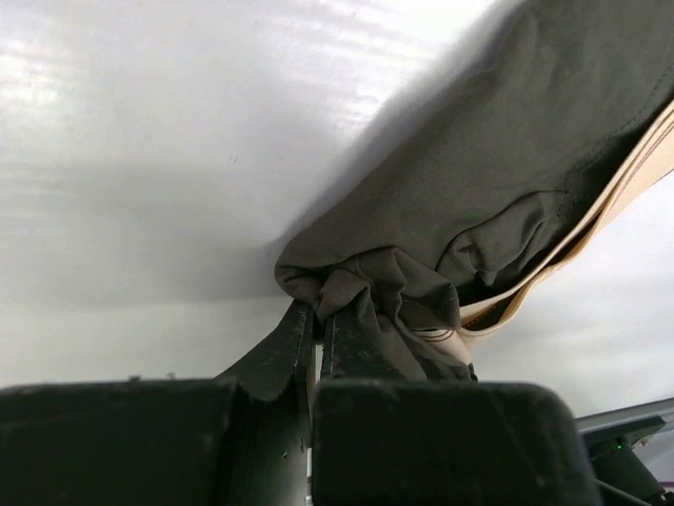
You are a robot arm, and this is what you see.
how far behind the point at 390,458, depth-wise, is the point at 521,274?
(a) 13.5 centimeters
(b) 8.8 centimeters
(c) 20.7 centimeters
a
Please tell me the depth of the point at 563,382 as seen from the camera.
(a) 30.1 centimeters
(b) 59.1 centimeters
a
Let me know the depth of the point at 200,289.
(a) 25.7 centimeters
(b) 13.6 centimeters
b
